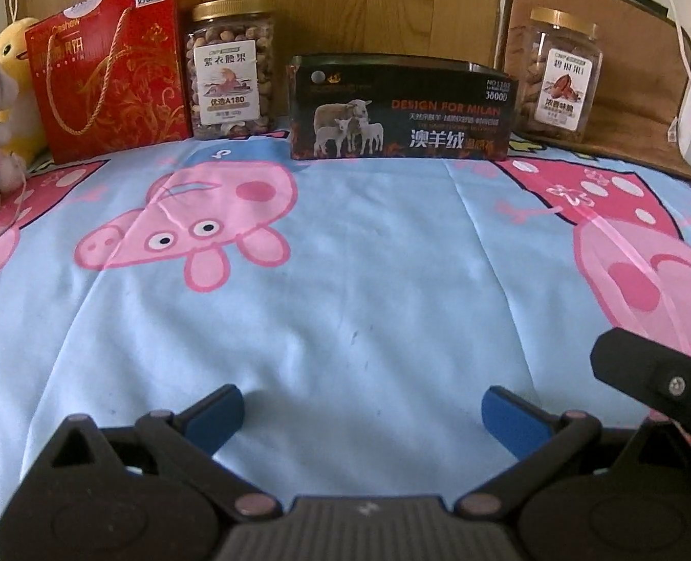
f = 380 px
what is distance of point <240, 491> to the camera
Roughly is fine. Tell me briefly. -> Point <240, 491> sits about 0.06m away.
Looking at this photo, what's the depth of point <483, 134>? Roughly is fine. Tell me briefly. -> Roughly 0.31m.
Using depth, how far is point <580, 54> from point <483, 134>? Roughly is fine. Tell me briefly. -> My estimate is 0.19m.
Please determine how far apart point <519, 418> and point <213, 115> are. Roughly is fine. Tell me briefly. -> Just about 0.38m.
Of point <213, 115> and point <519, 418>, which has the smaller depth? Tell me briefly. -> Looks like point <519, 418>.
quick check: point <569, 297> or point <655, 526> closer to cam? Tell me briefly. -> It's point <655, 526>.
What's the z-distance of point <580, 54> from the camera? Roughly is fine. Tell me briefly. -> 0.32m or so.
